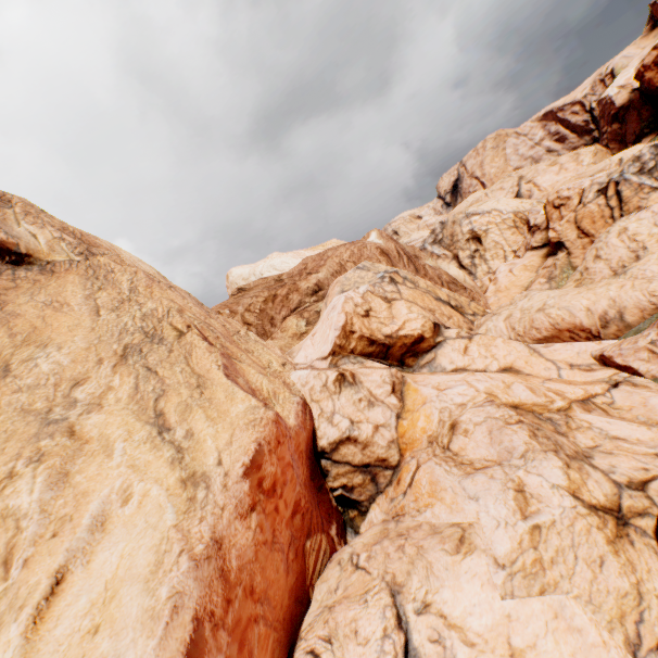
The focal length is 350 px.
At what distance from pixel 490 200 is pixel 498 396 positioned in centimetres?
4795

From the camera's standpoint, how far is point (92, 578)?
16.8ft

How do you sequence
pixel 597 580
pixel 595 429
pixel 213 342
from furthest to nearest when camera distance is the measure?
pixel 213 342
pixel 595 429
pixel 597 580

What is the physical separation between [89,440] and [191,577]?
3.53 metres

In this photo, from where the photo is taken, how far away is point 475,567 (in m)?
7.51

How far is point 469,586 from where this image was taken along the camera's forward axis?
7.35m

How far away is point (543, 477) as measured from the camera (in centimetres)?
810

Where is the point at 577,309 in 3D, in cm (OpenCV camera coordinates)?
(922, -71, 1307)

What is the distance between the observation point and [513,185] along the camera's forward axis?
201 feet

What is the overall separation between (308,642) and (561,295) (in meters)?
14.3

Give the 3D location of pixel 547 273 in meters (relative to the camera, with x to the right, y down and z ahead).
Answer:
(19.29, -4.95, 30.93)

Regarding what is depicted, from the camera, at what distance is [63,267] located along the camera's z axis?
12.7m

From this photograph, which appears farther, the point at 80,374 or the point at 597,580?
the point at 80,374

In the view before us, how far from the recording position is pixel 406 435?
1153cm

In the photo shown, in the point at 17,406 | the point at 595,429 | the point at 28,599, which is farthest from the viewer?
the point at 595,429

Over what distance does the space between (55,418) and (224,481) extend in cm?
397

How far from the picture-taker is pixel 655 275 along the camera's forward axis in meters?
12.7

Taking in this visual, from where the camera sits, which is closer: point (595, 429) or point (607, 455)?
point (607, 455)

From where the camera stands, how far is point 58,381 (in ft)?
27.1

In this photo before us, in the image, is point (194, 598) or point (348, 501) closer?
point (194, 598)

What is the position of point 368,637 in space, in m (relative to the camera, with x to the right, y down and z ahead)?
(0.80, 6.29, 7.17)

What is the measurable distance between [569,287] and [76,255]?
20798mm

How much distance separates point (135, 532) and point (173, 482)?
982 mm
